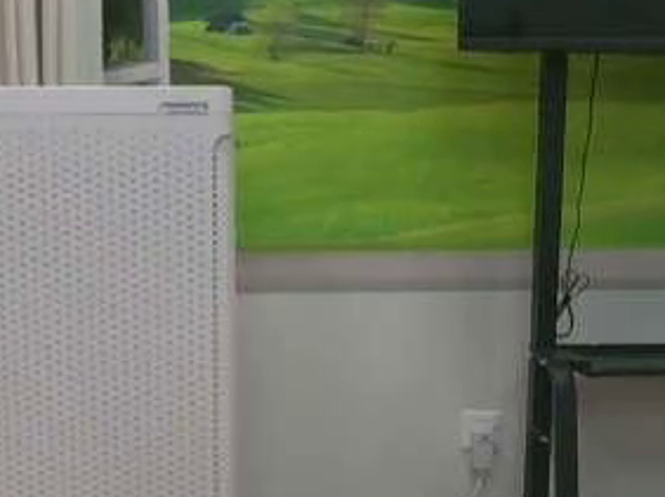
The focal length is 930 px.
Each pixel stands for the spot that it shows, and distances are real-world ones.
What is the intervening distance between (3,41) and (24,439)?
749 millimetres

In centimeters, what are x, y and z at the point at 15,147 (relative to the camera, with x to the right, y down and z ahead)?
(-46.5, -14.8, 134.5)

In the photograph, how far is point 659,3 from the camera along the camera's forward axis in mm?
1680

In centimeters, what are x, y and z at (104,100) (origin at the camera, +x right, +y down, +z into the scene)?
(-33.2, -21.5, 135.3)

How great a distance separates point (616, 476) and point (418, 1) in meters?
1.069

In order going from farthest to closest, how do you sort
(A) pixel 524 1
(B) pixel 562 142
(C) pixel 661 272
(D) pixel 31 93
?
(C) pixel 661 272 > (B) pixel 562 142 > (A) pixel 524 1 > (D) pixel 31 93

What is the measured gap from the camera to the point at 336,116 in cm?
189.7

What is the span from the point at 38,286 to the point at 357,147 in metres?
0.772

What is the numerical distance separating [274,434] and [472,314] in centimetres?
48.1

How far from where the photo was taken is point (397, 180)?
191.6cm

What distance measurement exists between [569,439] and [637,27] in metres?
0.731

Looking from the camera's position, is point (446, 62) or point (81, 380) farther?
point (446, 62)

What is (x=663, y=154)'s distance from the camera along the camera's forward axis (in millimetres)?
1953

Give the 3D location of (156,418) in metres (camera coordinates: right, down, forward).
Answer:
(-0.268, 0.260, 1.392)

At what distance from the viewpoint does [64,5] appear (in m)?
1.686

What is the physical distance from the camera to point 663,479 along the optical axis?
2.007 metres

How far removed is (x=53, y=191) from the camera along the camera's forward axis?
4.444 ft

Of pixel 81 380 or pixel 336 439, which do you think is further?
pixel 336 439

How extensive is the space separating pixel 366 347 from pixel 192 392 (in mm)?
610

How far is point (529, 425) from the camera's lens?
6.086 ft

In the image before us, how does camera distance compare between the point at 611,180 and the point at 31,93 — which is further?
the point at 611,180

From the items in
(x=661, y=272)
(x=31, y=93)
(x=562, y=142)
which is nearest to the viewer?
(x=31, y=93)

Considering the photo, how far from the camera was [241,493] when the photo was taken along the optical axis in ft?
6.288
